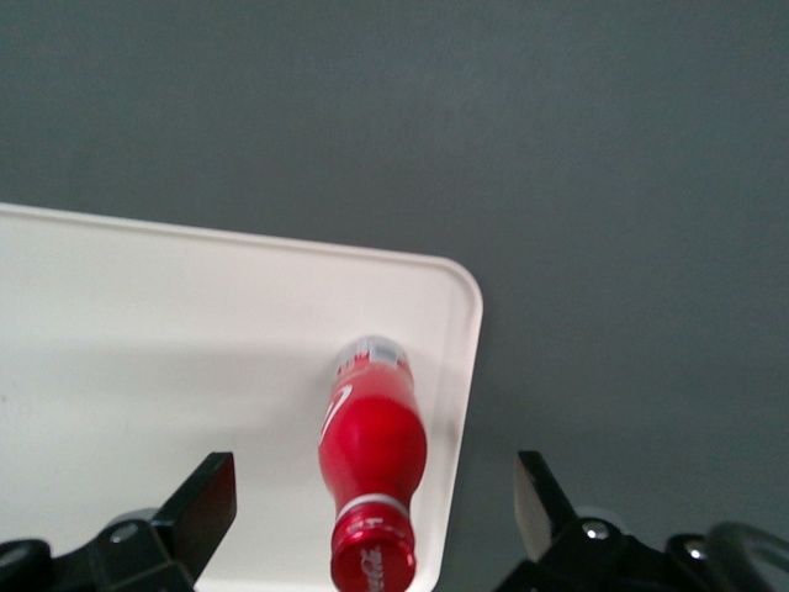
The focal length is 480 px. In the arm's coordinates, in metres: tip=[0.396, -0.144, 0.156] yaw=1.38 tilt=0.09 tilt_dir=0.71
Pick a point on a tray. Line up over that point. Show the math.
Tray: pixel (149, 358)
Where the gripper would land: (369, 402)
Offset right in the image ≈ -0.138 m
Offset up in the image ≈ -0.010 m, after correcting for the viewing angle (in raw pixels, the point is above the landing spot)
Image right, in the arm's axes = (cos(yaw), sin(yaw)) = (cos(1.38), sin(1.38)) = (0.190, 0.982)
Image up, in the arm's axes = (-sin(yaw), cos(yaw)) = (-0.982, 0.190)
Move = offset right × image right + offset up × image up = -0.138 × (0.190, 0.982) + (-0.010) × (-0.982, 0.190) = (-0.016, -0.137) m
Goal = tip + move = (0.396, -0.144) + (-0.016, -0.137) = (0.380, -0.281) m
Distance to move = √((-0.016)² + (-0.137)²) = 0.138 m
Lined up already (within 0.02 m)? 0.138 ≥ 0.02, so no
